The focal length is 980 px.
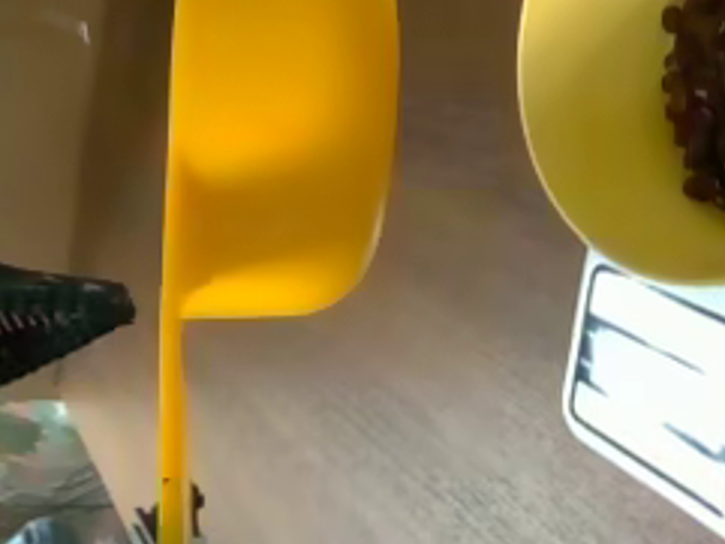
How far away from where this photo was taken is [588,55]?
0.905 ft

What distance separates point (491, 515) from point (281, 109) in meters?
0.317

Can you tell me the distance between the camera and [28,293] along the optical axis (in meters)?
0.299

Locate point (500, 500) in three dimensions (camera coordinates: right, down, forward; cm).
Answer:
(5.3, 9.1, 40.4)

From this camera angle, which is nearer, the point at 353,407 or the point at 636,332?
the point at 636,332

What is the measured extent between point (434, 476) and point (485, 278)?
93 mm

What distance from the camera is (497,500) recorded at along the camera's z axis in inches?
15.97

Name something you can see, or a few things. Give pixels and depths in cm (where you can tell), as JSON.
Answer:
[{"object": "bowl", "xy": [603, 43], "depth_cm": 27.7}, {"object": "scoop", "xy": [275, 100]}]

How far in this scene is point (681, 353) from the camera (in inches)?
12.08

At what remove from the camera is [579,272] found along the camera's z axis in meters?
0.371

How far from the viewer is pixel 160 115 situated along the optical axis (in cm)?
76.5

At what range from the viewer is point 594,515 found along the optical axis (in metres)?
0.361

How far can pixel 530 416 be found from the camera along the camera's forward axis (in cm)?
39.0

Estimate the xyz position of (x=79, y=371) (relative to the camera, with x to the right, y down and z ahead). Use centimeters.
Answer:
(-27.8, 9.8, 93.1)

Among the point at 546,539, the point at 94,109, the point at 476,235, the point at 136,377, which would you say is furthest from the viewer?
the point at 94,109

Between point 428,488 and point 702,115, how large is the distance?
0.235m

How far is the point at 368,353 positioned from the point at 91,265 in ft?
1.641

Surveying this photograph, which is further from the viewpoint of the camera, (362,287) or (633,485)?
(362,287)
